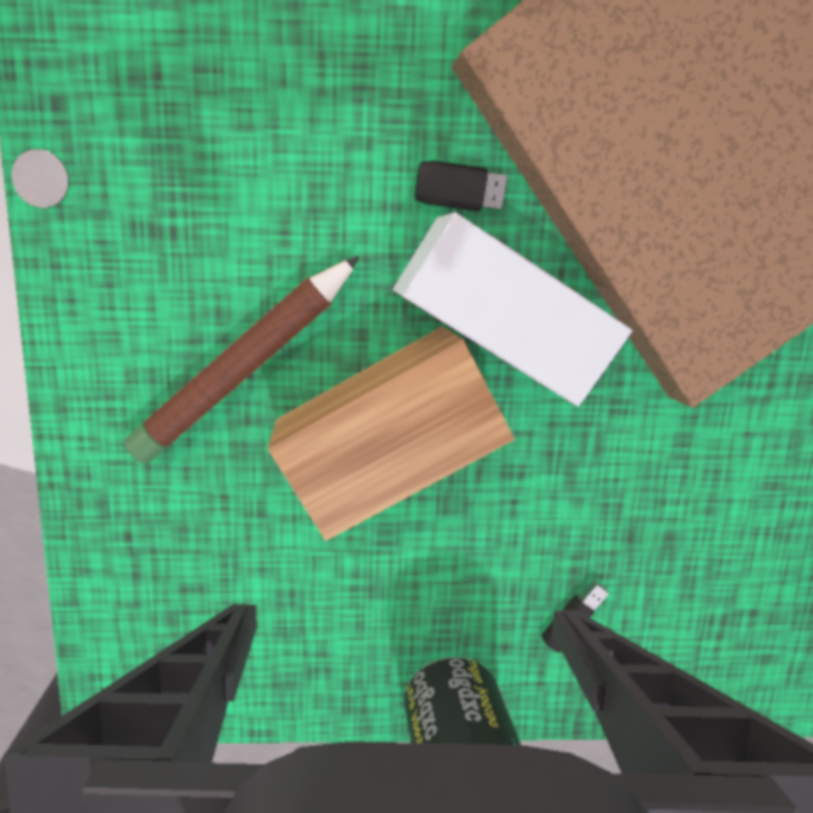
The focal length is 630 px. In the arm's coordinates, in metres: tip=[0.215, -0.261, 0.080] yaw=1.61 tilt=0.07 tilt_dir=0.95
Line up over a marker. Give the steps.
Marker: pixel (237, 363)
Going straight down, the gripper lands at: (370, 456)
Error right in the image ~ -0.059 m
Error up in the image ~ 0.034 m
Image right, in the arm's axes = (cos(yaw), sin(yaw)) = (cos(1.61), sin(1.61)) = (-0.039, 0.999)
Image up, in the arm's axes = (-sin(yaw), cos(yaw)) = (-0.999, -0.039)
Move = error right * image right + error up * image up = -0.059 * (-0.039, 0.999) + 0.034 * (-0.999, -0.039) = (-0.032, -0.060) m
Target = tip + move = (0.215, -0.261) + (-0.032, -0.060) = (0.183, -0.321) m
Length of the move = sqrt((-0.032)**2 + (-0.060)**2) = 0.068 m
Already lined up (within 0.02 m)? 0.068 >= 0.02, so no
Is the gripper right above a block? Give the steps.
Block: pixel (388, 432)
Going straight down, the gripper lands at: (370, 456)
Error right in the image ~ 0.007 m
Error up in the image ~ 0.011 m
Image right, in the arm's axes = (cos(yaw), sin(yaw)) = (cos(1.61), sin(1.61)) = (-0.039, 0.999)
Image up, in the arm's axes = (-sin(yaw), cos(yaw)) = (-0.999, -0.039)
Move = error right * image right + error up * image up = 0.007 * (-0.039, 0.999) + 0.011 * (-0.999, -0.039) = (-0.011, 0.007) m
Target = tip + move = (0.215, -0.261) + (-0.011, 0.007) = (0.204, -0.254) m
Length of the move = sqrt((-0.011)**2 + 0.007**2) = 0.013 m
Lined up (within 0.02 m)? 0.013 < 0.02, so yes
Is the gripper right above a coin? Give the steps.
Coin: pixel (39, 178)
Going straight down, the gripper lands at: (370, 456)
Error right in the image ~ -0.145 m
Error up in the image ~ 0.115 m
Image right, in the arm's axes = (cos(yaw), sin(yaw)) = (cos(1.61), sin(1.61)) = (-0.039, 0.999)
Image up, in the arm's axes = (-sin(yaw), cos(yaw)) = (-0.999, -0.039)
Move = error right * image right + error up * image up = -0.145 * (-0.039, 0.999) + 0.115 * (-0.999, -0.039) = (-0.109, -0.149) m
Target = tip + move = (0.215, -0.261) + (-0.109, -0.149) = (0.106, -0.410) m
Length of the move = sqrt((-0.109)**2 + (-0.149)**2) = 0.185 m
Lined up (within 0.02 m)? 0.185 >= 0.02, so no
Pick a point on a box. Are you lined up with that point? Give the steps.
Box: pixel (752, 153)
Going straight down, the gripper lands at: (370, 456)
Error right in the image ~ 0.160 m
Error up in the image ~ 0.126 m
Image right, in the arm's axes = (cos(yaw), sin(yaw)) = (cos(1.61), sin(1.61)) = (-0.039, 0.999)
Image up, in the arm's axes = (-sin(yaw), cos(yaw)) = (-0.999, -0.039)
Move = error right * image right + error up * image up = 0.160 * (-0.039, 0.999) + 0.126 * (-0.999, -0.039) = (-0.132, 0.155) m
Target = tip + move = (0.215, -0.261) + (-0.132, 0.155) = (0.083, -0.106) m
Length of the move = sqrt((-0.132)**2 + 0.155**2) = 0.204 m
Lined up (within 0.02 m)? 0.204 >= 0.02, so no
